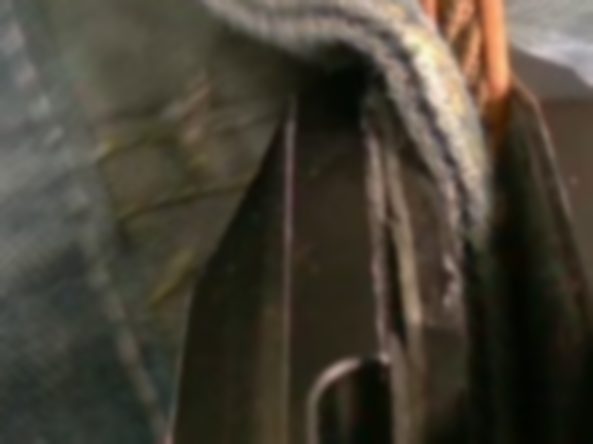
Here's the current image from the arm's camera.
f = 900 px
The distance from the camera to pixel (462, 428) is 6.7 centimeters.
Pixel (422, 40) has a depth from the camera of 6.9 centimeters.
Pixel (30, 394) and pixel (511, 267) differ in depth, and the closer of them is pixel (511, 267).
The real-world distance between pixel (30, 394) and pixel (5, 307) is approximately 0.9 centimeters.
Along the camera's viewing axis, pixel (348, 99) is 7.3 centimeters out.
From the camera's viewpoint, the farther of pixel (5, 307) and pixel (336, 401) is pixel (5, 307).
